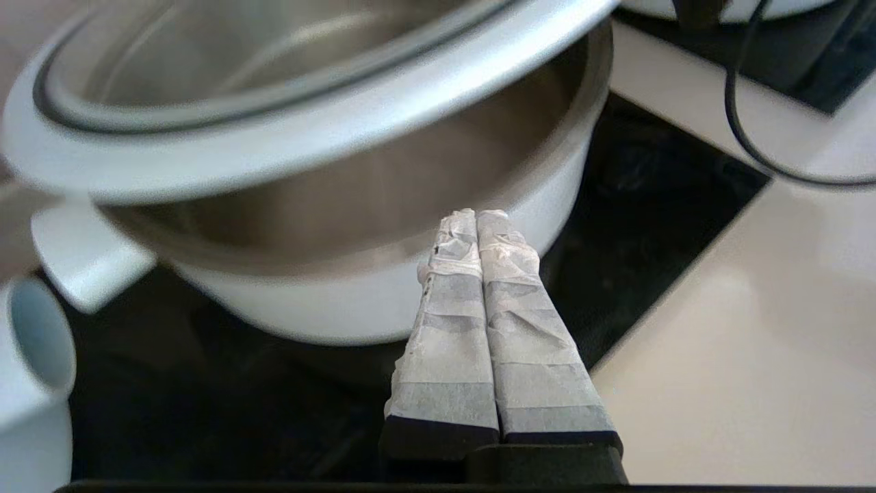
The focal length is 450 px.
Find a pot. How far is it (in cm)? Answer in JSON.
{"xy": [341, 302], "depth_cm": 22.6}
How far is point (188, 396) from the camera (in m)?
0.283
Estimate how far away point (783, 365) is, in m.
0.258
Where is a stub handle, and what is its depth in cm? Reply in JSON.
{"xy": [81, 253], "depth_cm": 23.3}
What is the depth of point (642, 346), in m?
0.272
